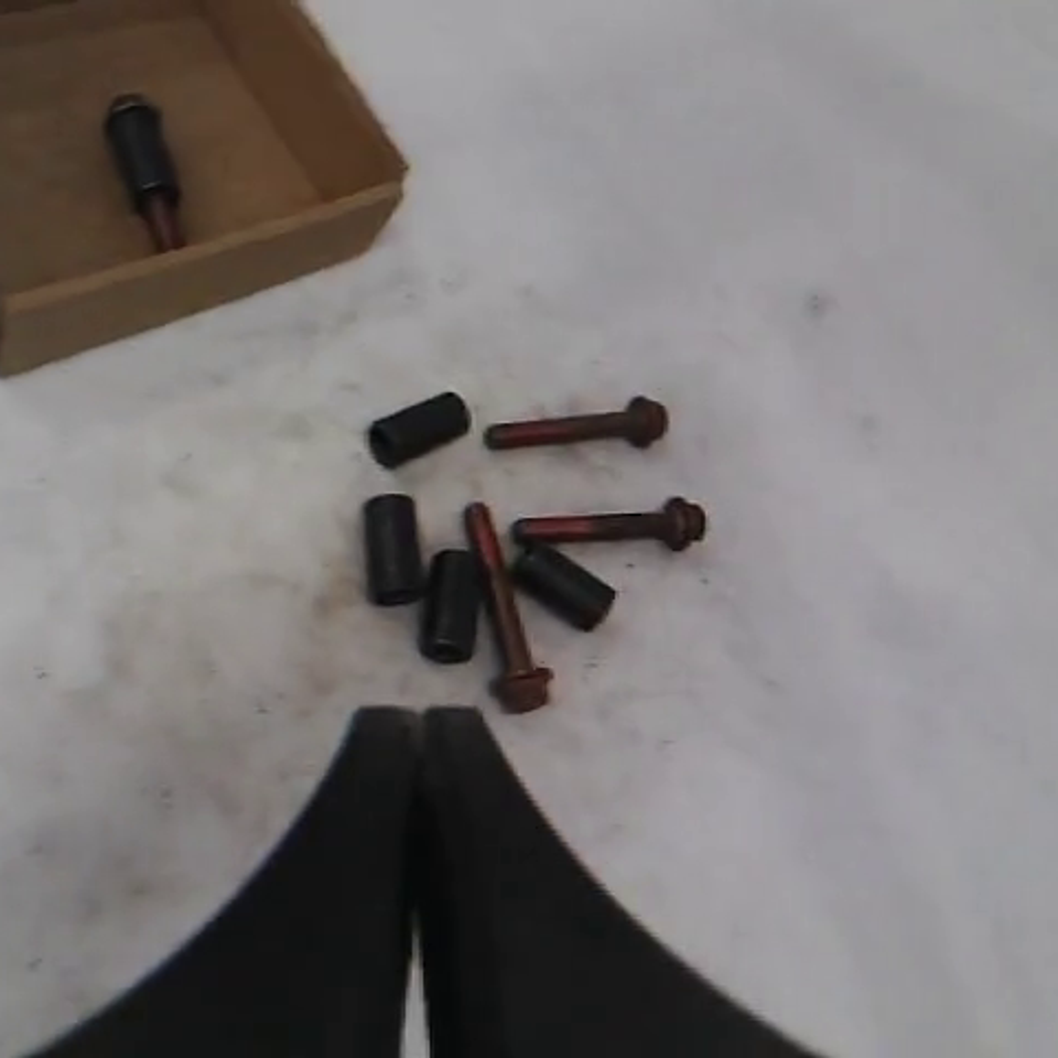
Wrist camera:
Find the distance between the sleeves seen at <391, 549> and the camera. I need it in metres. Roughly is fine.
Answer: 0.35 m
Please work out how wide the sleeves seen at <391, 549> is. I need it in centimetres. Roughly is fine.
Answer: 2 cm
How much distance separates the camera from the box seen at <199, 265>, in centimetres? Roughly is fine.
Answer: 35 cm
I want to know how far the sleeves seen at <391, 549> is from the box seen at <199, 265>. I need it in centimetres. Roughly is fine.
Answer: 11 cm
